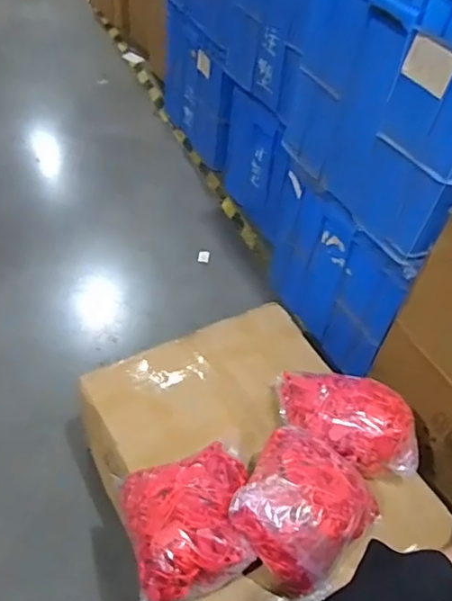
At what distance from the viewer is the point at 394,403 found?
0.880 meters

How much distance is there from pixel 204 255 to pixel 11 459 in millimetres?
811

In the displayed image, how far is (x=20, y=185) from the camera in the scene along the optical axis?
201.2 cm

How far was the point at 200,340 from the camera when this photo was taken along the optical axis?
112.7 centimetres

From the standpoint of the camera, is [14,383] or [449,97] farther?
[14,383]

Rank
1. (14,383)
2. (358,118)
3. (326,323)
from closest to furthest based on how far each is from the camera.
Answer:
(358,118), (14,383), (326,323)

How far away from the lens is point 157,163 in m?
2.066

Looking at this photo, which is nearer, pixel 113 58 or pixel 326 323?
pixel 326 323

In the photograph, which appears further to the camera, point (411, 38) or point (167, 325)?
point (167, 325)

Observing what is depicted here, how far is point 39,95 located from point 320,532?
8.009ft

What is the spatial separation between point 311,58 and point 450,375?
2.271ft

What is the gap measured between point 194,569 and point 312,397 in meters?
0.333

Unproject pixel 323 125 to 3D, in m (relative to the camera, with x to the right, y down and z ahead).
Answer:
(0.198, -0.349, 1.195)

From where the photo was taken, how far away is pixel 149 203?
1.927 meters

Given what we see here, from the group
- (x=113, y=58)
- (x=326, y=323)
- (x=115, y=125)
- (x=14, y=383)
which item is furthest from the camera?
(x=113, y=58)

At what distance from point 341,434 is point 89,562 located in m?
0.540

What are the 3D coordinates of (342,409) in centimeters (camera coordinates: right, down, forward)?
(18.5, 17.7, 85.3)

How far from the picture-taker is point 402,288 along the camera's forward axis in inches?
42.33

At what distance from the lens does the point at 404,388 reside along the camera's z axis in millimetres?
1162

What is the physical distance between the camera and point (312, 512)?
0.675 m

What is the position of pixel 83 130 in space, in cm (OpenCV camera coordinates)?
(-58.1, -67.2, 230.9)

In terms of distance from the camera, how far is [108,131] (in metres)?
2.282

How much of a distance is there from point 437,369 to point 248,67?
997 mm
